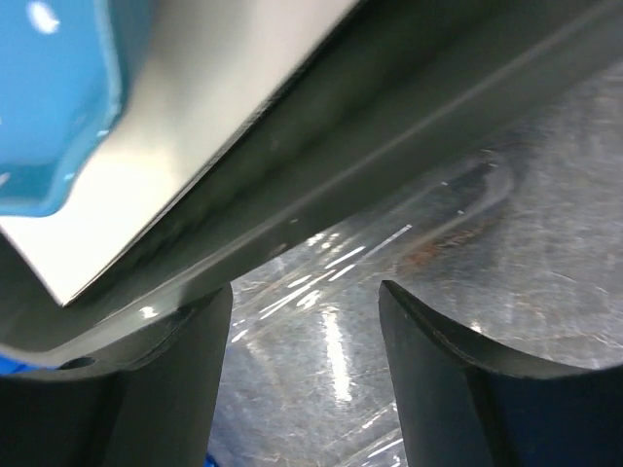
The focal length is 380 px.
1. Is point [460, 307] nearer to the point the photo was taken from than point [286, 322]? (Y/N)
Y
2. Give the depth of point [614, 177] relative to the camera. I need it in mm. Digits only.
114
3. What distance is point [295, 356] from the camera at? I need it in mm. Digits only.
206
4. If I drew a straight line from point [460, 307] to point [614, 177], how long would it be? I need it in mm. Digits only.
70
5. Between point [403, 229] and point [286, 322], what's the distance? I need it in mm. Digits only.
82
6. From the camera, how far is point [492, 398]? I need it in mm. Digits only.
54
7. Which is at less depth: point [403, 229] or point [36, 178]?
point [36, 178]
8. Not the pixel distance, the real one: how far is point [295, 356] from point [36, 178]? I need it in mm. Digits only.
144
